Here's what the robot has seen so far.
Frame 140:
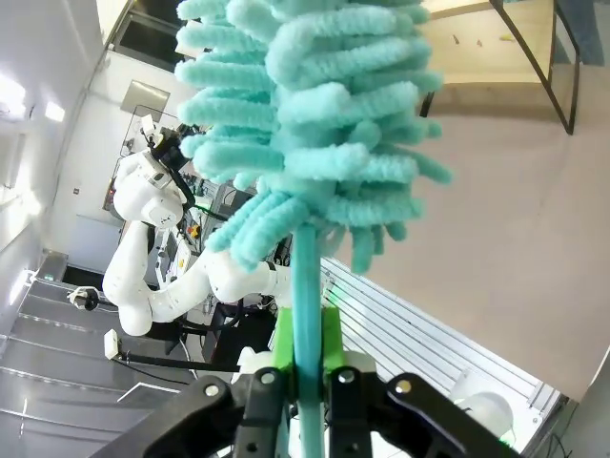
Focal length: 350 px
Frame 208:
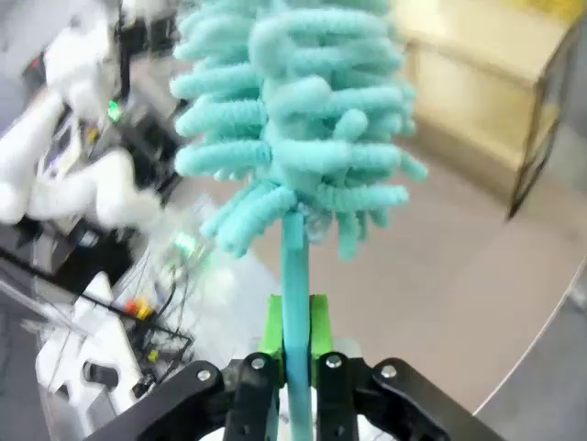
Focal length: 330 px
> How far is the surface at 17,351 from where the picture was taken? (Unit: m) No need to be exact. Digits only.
2.5
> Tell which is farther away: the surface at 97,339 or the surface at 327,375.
surface at 97,339
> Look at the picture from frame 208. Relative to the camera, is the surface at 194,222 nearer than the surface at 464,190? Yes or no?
No
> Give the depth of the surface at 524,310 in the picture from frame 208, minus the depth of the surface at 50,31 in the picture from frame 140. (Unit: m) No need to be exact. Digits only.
-1.8
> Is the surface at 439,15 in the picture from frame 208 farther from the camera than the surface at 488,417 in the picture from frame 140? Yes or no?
No
